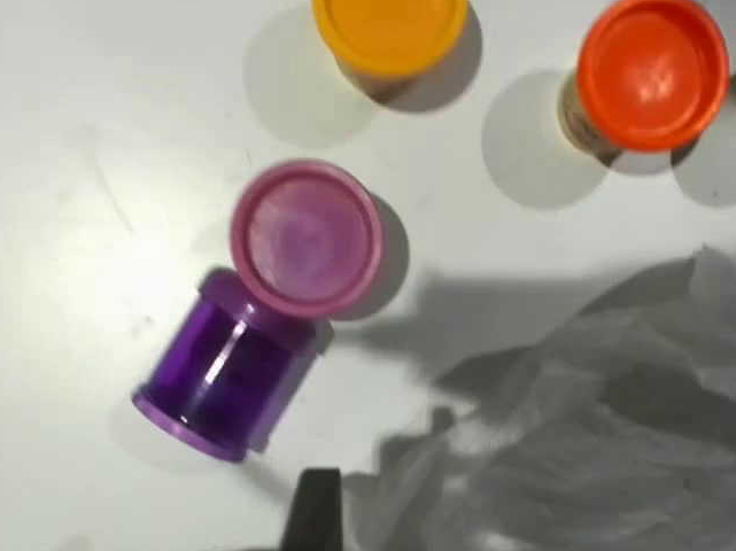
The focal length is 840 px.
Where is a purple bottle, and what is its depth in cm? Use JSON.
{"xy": [216, 390], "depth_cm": 29.4}
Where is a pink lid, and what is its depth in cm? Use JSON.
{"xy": [308, 224], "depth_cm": 27.7}
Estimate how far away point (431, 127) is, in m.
0.33
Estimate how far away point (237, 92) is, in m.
0.32
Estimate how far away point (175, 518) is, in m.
0.34
